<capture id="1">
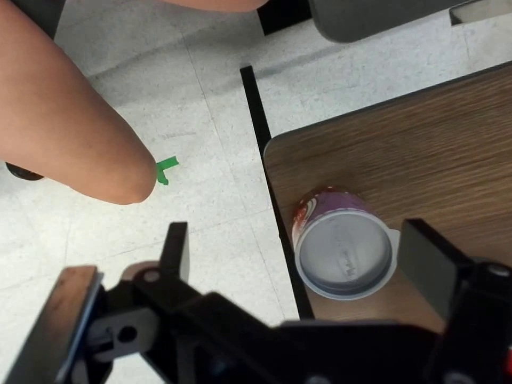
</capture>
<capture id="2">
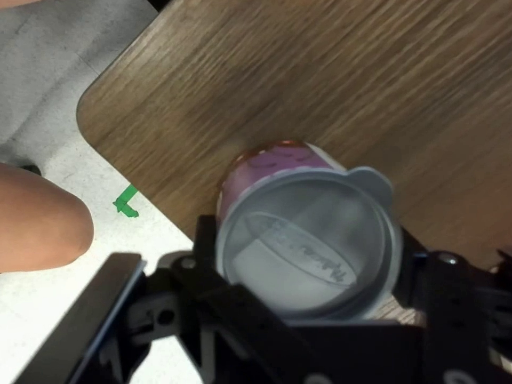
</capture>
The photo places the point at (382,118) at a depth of 190 mm.
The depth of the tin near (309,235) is 146 mm.
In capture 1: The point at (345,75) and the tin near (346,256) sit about 755 mm from each other.
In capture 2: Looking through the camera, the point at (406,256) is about 138 mm away.
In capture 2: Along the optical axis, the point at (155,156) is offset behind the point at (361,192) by 45 mm.
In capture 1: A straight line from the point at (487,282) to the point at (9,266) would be 1329 mm long.
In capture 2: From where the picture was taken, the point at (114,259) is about 115 mm away.
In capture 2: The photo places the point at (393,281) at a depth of 144 mm.
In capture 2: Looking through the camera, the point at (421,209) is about 207 mm away.
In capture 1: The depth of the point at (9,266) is 1146 mm.
